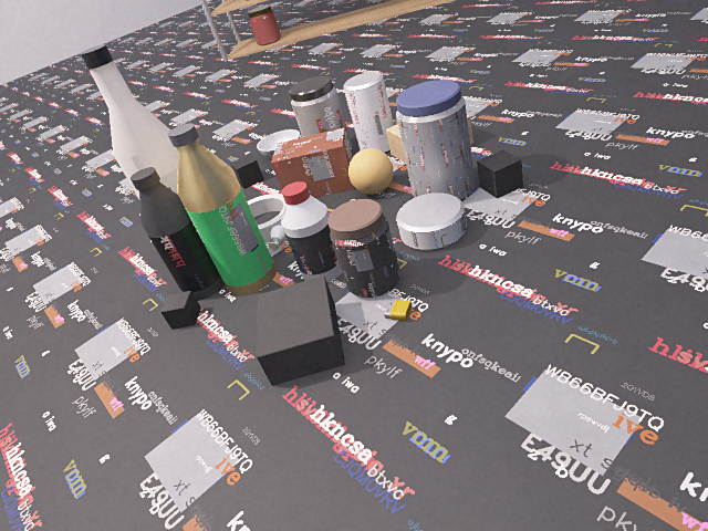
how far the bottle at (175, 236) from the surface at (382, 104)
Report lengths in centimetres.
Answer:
40.3
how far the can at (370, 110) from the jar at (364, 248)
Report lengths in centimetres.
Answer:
36.5
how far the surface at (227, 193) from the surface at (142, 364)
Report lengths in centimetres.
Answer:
22.4
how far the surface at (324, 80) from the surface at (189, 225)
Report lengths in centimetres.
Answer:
37.1
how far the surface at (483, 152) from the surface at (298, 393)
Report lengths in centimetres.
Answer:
48.8
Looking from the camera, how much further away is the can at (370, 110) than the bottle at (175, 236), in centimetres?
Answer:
20.9
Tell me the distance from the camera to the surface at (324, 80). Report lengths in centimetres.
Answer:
84.7
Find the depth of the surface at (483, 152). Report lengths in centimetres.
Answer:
79.3
